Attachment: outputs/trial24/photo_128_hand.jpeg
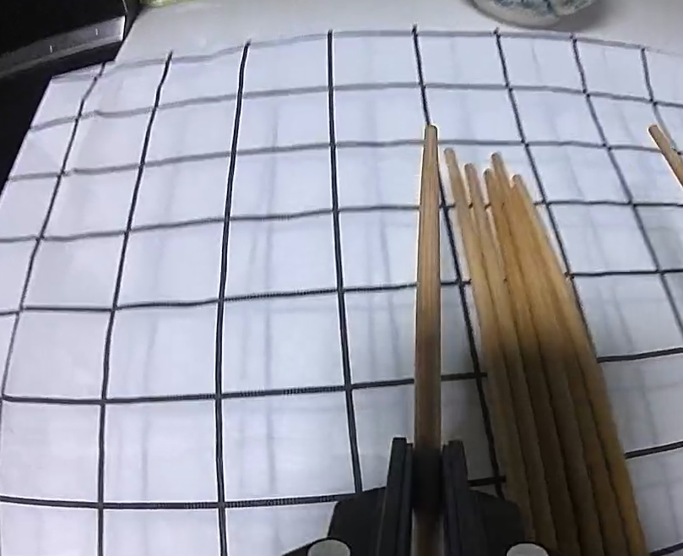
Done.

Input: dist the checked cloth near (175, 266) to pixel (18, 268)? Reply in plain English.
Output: The distance from the checked cloth near (175, 266) to pixel (18, 268) is 0.081 metres.
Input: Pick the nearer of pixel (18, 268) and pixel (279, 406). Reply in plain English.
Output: From the camera's viewpoint, the closer of pixel (18, 268) and pixel (279, 406) is pixel (279, 406).
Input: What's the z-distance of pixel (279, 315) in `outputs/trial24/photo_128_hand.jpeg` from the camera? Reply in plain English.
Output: Along the camera's viewing axis, pixel (279, 315) in `outputs/trial24/photo_128_hand.jpeg` is 0.196 metres out.
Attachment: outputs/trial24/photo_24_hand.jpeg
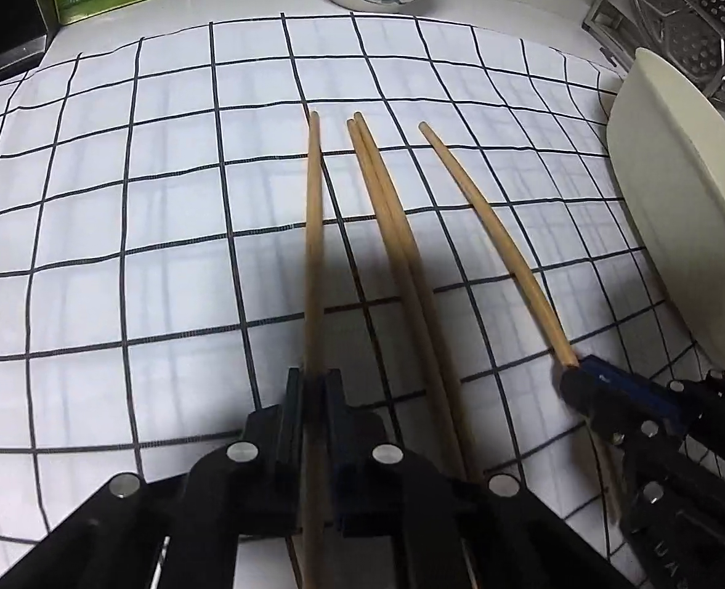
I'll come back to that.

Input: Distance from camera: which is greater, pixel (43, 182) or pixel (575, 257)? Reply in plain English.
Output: Of the two, pixel (43, 182) and pixel (575, 257), the farther is pixel (575, 257).
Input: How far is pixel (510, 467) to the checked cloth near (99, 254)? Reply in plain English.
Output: As the crow flies, pixel (510, 467) to the checked cloth near (99, 254) is 0.192 metres.
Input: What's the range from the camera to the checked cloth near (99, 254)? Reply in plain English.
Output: The depth of the checked cloth near (99, 254) is 0.129 metres.
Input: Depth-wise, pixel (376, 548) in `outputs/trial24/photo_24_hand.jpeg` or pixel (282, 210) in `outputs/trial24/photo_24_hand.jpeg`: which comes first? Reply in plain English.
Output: Looking at pixel (376, 548) in `outputs/trial24/photo_24_hand.jpeg` and pixel (282, 210) in `outputs/trial24/photo_24_hand.jpeg`, what sits nearer the lens is pixel (376, 548) in `outputs/trial24/photo_24_hand.jpeg`.
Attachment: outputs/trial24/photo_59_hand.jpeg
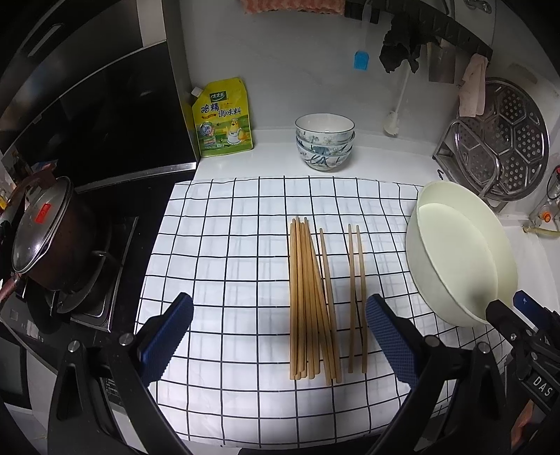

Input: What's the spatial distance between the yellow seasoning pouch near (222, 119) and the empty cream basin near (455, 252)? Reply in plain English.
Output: The segment joining the yellow seasoning pouch near (222, 119) and the empty cream basin near (455, 252) has a length of 0.552 metres.
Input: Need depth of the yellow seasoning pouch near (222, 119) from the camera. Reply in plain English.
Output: Seen from the camera, the yellow seasoning pouch near (222, 119) lies at a depth of 0.415 metres.
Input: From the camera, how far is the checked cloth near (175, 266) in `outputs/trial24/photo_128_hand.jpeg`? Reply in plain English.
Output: The distance between the lens and the checked cloth near (175, 266) in `outputs/trial24/photo_128_hand.jpeg` is 0.209 metres.
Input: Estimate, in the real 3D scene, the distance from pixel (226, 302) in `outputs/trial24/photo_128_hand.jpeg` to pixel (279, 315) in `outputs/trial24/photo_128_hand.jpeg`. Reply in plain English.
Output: The estimated distance from pixel (279, 315) in `outputs/trial24/photo_128_hand.jpeg` to pixel (226, 302) in `outputs/trial24/photo_128_hand.jpeg` is 0.022 metres.
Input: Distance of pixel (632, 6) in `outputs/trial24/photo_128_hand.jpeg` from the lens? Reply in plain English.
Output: The depth of pixel (632, 6) in `outputs/trial24/photo_128_hand.jpeg` is 0.340 metres.
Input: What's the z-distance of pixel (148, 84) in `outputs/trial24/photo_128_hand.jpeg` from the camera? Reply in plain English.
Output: Along the camera's viewing axis, pixel (148, 84) in `outputs/trial24/photo_128_hand.jpeg` is 0.265 metres out.
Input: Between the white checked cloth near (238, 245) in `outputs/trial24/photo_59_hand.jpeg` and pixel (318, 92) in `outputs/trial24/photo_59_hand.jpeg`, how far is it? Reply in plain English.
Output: The estimated distance from the white checked cloth near (238, 245) in `outputs/trial24/photo_59_hand.jpeg` to pixel (318, 92) in `outputs/trial24/photo_59_hand.jpeg` is 0.369 metres.
